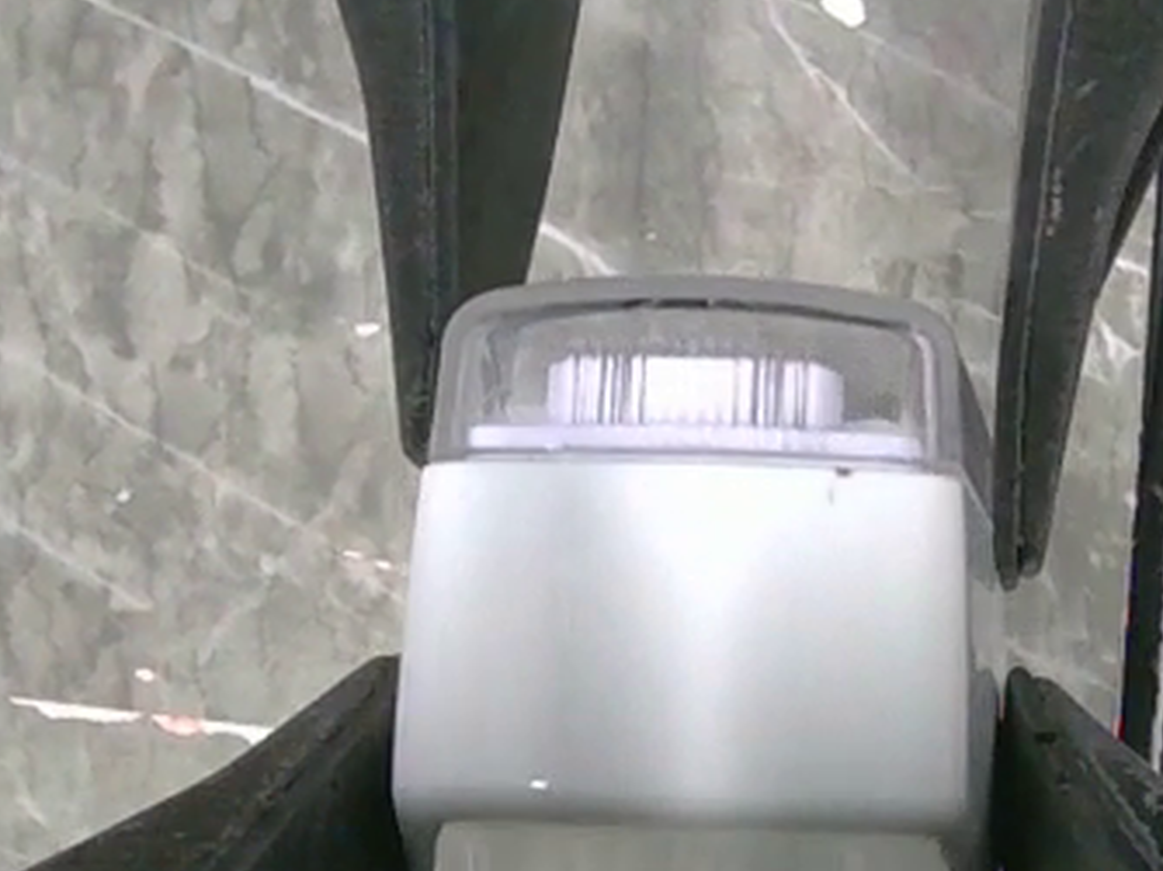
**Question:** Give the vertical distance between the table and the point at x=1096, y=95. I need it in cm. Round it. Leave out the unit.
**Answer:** 19

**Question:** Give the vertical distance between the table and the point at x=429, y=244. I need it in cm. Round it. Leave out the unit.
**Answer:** 17

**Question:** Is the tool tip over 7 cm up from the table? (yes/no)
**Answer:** yes

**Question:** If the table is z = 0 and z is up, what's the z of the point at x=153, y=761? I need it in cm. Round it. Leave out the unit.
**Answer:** 0

